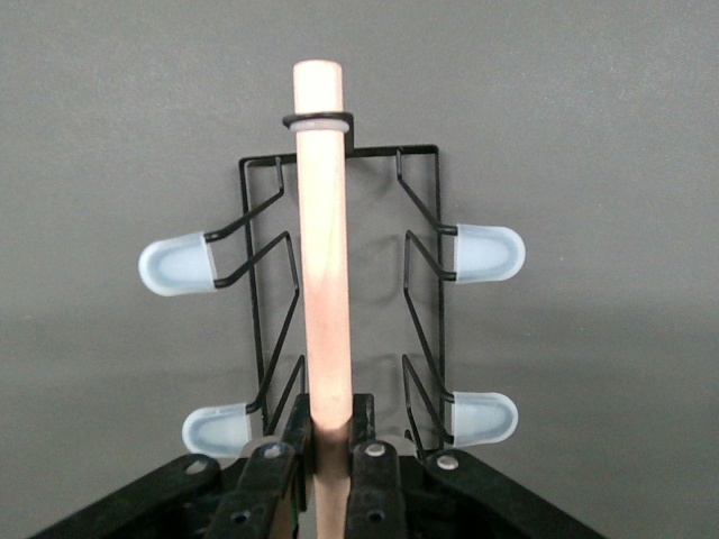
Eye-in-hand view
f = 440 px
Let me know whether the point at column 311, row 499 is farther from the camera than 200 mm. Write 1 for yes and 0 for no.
1
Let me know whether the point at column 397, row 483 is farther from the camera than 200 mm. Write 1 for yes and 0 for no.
0
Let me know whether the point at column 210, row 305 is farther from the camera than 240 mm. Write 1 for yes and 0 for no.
1
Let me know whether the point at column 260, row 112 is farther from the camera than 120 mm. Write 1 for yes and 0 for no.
1
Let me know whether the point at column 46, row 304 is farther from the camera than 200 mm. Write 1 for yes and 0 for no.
1
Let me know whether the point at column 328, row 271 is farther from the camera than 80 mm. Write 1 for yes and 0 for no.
1
